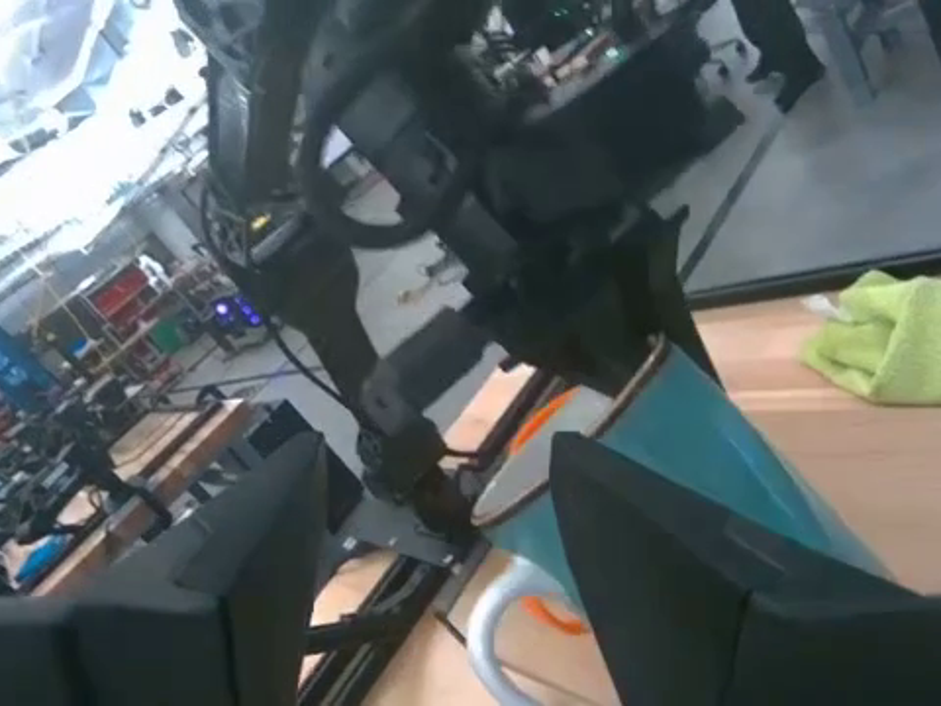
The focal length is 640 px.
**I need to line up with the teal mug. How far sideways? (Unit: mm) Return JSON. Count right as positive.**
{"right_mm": 76}

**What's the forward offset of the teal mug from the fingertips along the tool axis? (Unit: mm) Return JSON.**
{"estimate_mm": 83}

